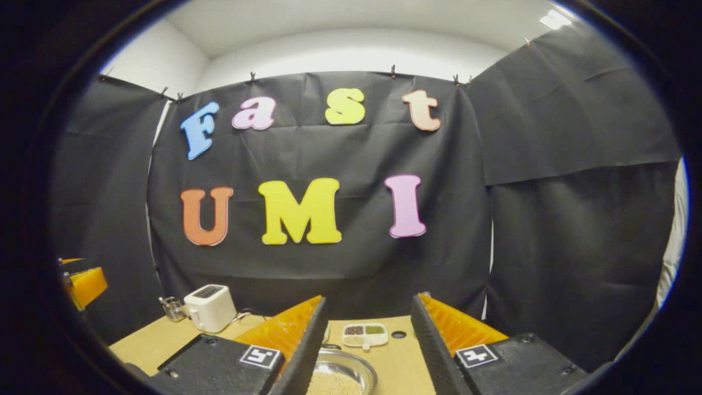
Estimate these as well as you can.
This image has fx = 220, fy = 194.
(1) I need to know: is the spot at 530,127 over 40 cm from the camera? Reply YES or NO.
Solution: YES
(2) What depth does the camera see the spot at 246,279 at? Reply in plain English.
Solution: It's roughly 87.2 cm from the lens.
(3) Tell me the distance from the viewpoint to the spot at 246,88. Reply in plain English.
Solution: Estimated at 99.7 cm.
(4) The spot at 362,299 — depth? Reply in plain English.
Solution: It's about 89.1 cm away.
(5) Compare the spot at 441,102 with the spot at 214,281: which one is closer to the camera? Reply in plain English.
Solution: The spot at 214,281, by the look of it.
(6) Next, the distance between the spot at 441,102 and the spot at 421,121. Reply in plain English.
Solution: Approximately 22.8 cm.
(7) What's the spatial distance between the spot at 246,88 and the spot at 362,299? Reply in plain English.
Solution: roughly 142.9 cm
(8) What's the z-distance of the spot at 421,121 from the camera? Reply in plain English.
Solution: 100.9 cm from the camera.
